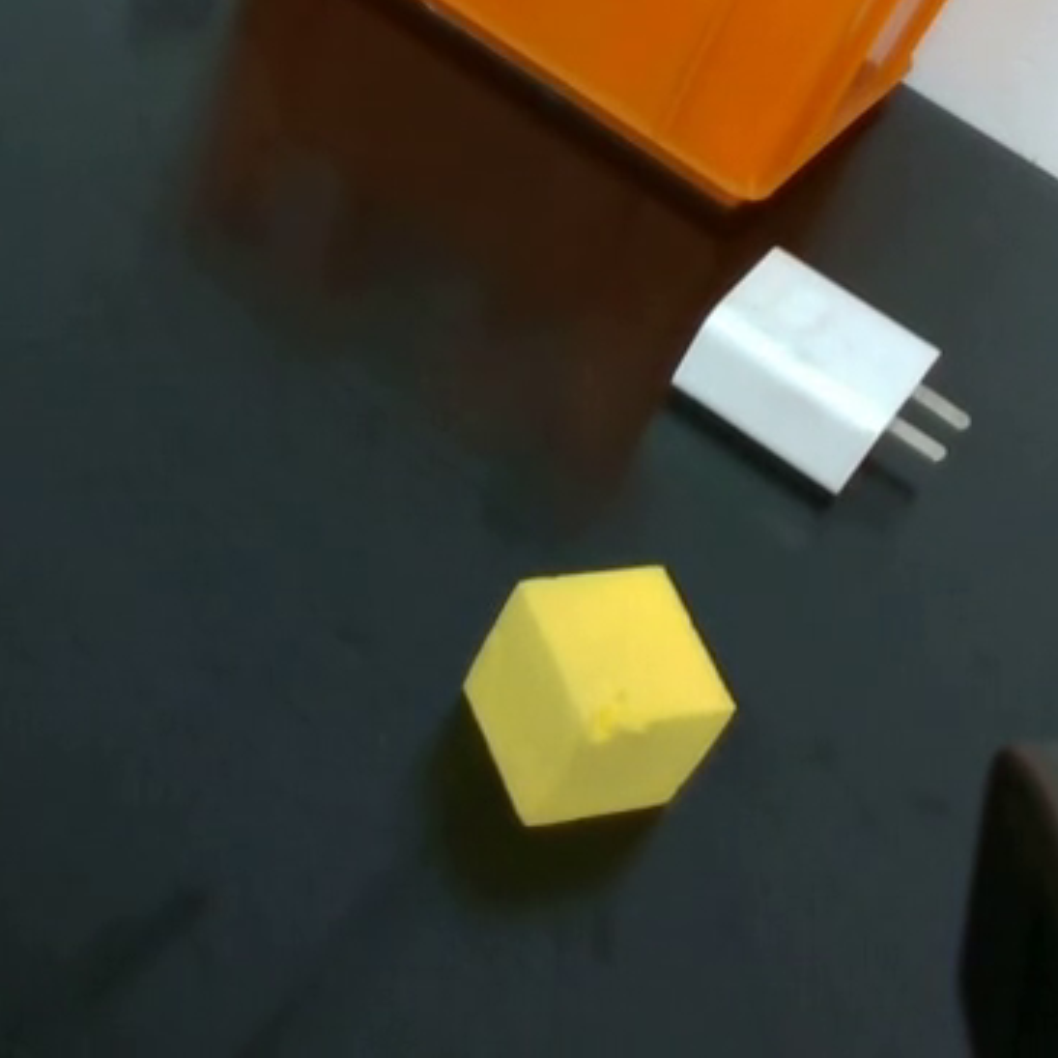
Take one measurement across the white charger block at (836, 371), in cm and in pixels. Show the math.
Actual size ≈ 4.6 cm
Edges: (781, 456), (877, 311)
Apparent size = √((877 − 781)² + (456 − 311)²) = 174 px
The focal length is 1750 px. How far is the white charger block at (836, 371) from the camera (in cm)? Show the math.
Depth = focal length × actual size ÷ apparent size = 1750 × 4.6 ÷ 174 = 46.3 cm
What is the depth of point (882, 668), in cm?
41.1
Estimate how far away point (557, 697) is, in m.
0.335
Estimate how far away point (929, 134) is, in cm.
59.4
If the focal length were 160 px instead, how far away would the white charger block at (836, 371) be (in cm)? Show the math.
Depth = focal length × actual size ÷ apparent size = 160 × 4.6 ÷ 174 = 4.2 cm
